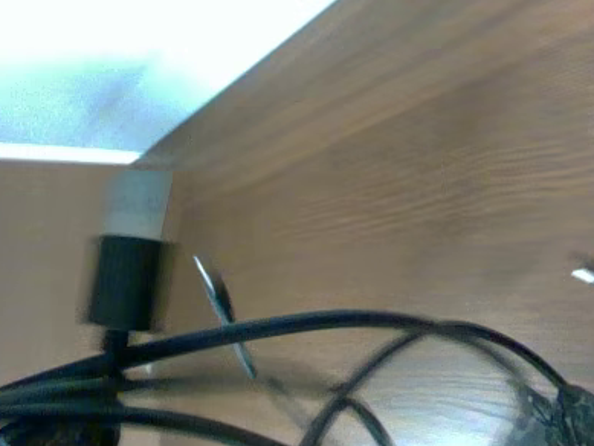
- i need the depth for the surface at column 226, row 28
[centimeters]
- 58.4 cm.
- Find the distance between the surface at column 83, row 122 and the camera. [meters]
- 0.858 m.
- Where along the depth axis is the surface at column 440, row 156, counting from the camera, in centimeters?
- 41.4 cm.
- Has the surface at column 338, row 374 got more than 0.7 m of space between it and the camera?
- No.
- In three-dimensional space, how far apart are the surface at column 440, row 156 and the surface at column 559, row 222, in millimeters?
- 118 mm.
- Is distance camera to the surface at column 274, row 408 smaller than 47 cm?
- No.
